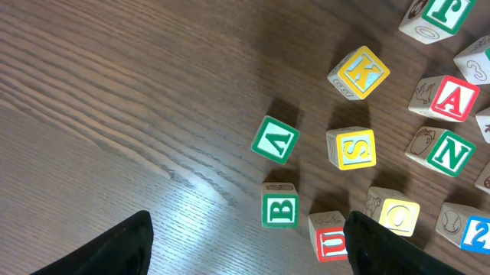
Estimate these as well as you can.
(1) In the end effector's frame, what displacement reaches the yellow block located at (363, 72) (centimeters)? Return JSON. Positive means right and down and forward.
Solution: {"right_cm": 9.0, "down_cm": -3.3, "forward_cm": 12.2}
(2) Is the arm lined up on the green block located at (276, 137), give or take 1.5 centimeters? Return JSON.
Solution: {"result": false}
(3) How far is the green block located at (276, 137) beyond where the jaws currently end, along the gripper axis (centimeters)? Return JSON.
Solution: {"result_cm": 10.8}
